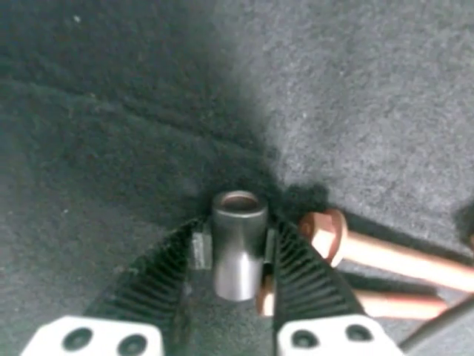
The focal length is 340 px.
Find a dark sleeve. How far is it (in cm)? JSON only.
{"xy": [238, 248], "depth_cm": 11.9}
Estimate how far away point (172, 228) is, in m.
0.14
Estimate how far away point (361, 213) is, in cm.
14.0
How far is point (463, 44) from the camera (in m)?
0.11
